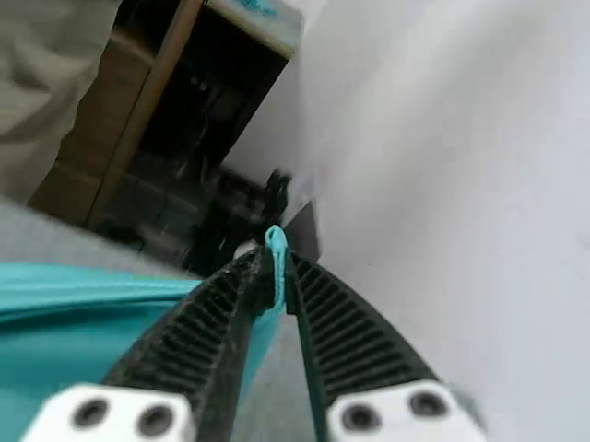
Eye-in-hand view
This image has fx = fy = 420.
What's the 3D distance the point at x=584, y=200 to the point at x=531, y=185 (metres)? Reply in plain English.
About 0.079 meters apart.

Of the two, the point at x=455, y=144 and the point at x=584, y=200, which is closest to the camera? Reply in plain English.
That would be the point at x=584, y=200.

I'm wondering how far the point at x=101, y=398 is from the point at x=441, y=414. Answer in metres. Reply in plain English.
The distance is about 0.061 meters.

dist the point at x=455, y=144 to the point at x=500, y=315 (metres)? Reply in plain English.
It's about 0.314 meters.

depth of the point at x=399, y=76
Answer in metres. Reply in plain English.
I'd say 0.956 meters.

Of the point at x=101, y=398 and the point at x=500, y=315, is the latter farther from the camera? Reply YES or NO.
YES

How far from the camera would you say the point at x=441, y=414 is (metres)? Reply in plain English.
Roughly 0.075 meters from the viewpoint.

